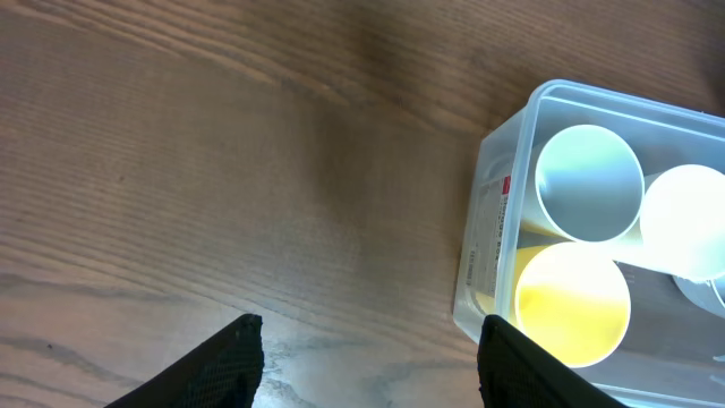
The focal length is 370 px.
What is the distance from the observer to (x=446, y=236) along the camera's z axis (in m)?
0.31

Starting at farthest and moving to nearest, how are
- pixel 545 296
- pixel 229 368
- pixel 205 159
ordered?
pixel 205 159
pixel 545 296
pixel 229 368

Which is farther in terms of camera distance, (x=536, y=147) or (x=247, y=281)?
(x=247, y=281)

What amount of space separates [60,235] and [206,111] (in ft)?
0.46

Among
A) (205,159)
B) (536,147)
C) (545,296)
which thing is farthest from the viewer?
(205,159)

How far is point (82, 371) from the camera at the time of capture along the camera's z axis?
264mm

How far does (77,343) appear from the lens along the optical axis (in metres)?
0.27

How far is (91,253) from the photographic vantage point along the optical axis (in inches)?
10.63

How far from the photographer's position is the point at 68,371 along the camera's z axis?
0.861 ft

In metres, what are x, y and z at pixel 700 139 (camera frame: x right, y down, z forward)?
(0.227, -0.044, 0.246)

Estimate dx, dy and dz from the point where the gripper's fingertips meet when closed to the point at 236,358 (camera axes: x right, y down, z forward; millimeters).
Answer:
(-26, -1, -17)

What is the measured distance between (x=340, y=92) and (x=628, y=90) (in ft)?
0.89

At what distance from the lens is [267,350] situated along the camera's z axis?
0.927 feet

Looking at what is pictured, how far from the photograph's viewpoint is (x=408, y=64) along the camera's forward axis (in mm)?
315

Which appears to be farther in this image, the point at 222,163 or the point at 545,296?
the point at 222,163

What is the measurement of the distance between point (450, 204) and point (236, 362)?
10.06 inches

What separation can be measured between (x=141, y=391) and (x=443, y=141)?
288 mm

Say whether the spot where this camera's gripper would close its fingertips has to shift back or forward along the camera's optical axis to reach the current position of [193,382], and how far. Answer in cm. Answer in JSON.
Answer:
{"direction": "back", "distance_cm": 3.4}

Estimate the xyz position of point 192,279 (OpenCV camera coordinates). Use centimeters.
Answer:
(-13.1, 5.7, 27.9)

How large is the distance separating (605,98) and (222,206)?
275mm

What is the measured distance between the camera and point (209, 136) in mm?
288

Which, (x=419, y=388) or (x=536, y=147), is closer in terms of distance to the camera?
(x=536, y=147)

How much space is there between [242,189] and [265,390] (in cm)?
15.5

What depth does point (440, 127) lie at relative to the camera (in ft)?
1.03

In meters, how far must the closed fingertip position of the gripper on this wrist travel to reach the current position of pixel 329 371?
0.22

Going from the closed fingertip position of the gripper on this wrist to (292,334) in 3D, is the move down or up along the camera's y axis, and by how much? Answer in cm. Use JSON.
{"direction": "down", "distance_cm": 6.7}

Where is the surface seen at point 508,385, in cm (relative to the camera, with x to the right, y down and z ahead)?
(3.0, 3.8, 7.7)
